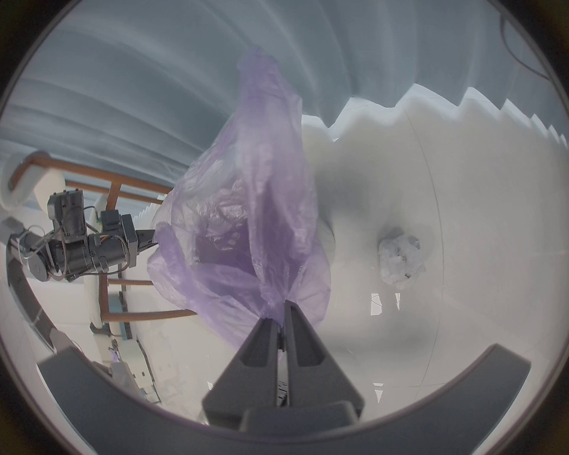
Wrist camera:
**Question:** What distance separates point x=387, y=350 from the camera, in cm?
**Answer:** 24.1

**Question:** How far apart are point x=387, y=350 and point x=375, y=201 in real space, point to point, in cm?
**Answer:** 33.3

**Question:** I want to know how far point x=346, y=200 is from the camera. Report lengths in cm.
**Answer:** 34.0

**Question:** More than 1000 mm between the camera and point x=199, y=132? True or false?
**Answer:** false

